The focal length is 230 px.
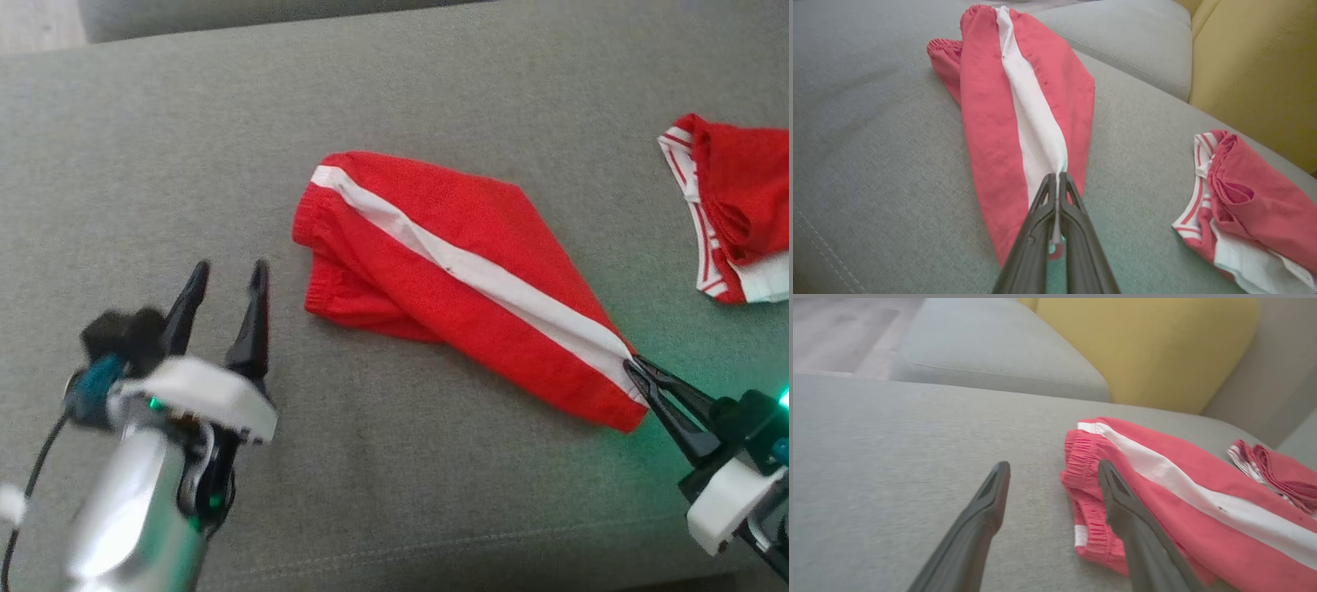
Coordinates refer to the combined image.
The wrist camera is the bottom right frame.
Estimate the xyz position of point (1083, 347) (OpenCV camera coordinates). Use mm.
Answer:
(112, -377, 873)

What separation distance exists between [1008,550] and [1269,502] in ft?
0.726

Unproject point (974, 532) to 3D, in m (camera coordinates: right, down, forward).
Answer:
(-0.024, 0.027, 0.067)

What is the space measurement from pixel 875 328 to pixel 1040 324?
1.184 meters

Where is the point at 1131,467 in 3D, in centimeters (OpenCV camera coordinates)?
(6.5, 1.9, 19.2)

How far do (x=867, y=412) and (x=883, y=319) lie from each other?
6.094 ft

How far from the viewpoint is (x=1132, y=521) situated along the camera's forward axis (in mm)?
75

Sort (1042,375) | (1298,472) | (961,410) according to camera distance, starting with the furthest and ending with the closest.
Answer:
(1042,375) → (1298,472) → (961,410)

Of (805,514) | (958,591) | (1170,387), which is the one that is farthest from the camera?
(1170,387)

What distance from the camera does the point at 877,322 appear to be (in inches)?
57.19

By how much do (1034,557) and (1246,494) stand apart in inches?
7.37

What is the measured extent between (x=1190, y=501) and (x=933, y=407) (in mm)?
292

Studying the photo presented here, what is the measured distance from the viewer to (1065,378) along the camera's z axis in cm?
58.6

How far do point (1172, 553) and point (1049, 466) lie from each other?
0.583 feet

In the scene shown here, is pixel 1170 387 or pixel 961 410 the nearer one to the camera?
pixel 961 410

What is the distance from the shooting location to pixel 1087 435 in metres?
0.194

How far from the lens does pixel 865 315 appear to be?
1.502 meters

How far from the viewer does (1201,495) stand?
0.185 meters

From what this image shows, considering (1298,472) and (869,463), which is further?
(1298,472)

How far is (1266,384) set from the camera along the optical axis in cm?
61.4

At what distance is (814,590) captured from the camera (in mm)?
113

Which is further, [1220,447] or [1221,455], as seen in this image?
[1220,447]

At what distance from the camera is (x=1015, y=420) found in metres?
0.296
